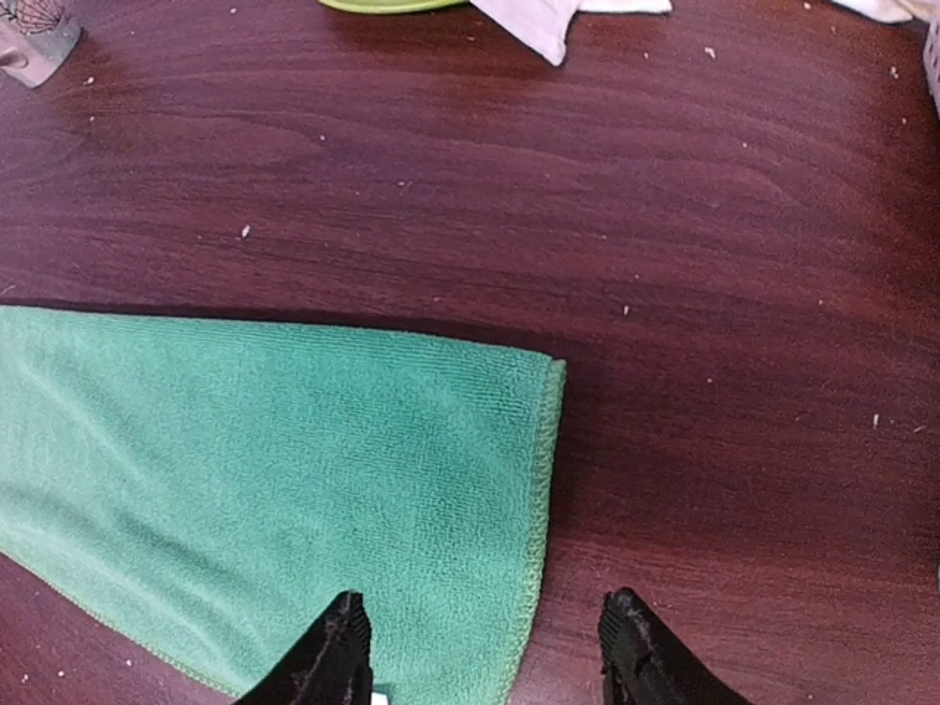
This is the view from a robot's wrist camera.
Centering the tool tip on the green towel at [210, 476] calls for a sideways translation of eleven centimetres to the left.
